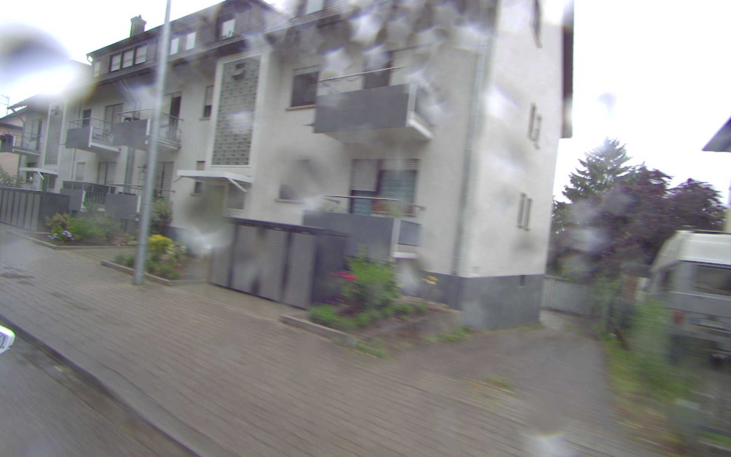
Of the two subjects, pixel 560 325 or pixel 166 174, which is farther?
pixel 560 325

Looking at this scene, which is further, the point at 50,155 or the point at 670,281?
the point at 50,155

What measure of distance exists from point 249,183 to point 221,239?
447 cm

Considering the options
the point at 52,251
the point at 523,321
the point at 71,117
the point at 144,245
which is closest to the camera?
the point at 144,245

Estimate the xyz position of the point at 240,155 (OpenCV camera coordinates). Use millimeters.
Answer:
(-4113, -2578, 12163)

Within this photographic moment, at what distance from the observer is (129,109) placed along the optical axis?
1779 centimetres

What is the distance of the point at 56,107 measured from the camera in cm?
2149

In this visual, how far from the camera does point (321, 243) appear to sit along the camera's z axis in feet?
20.4

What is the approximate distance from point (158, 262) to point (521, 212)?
1072 centimetres

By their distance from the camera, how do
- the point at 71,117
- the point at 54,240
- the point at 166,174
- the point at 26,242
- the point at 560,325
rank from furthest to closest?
the point at 71,117 → the point at 560,325 → the point at 166,174 → the point at 54,240 → the point at 26,242

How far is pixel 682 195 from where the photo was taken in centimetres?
1837

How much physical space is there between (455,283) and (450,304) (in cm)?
46

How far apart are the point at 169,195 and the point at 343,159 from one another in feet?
29.3

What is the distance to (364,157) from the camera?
10.2 meters

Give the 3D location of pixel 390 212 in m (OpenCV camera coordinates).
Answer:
(0.53, -0.58, 8.49)

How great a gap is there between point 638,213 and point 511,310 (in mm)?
11117

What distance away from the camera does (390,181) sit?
390 inches

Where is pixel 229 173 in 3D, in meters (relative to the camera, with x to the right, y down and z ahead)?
(-4.51, -2.05, 12.33)

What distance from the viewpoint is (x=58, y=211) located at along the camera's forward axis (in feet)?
42.7

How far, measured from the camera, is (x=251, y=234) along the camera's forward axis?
23.3 feet

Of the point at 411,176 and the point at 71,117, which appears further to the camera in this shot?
the point at 71,117

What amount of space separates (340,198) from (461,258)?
3.82 metres

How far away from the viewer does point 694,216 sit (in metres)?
15.4
